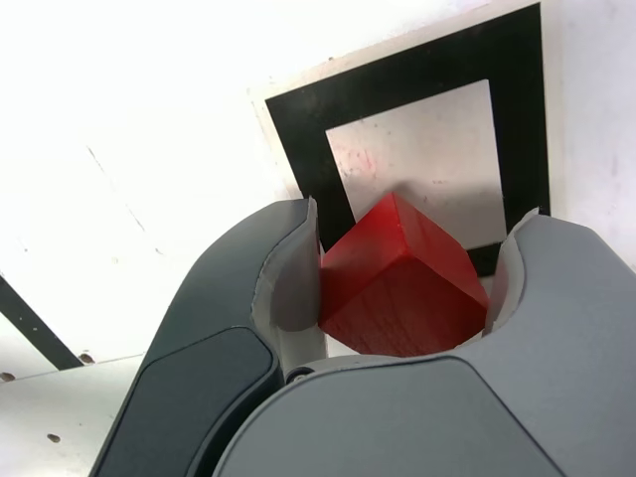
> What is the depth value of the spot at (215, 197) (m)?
0.170
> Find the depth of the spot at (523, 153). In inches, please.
5.9
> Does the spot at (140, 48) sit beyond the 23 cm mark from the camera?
no
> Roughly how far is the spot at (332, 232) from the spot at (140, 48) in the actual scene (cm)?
10.3
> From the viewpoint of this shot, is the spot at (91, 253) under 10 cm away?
no
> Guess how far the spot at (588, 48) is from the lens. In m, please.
0.130
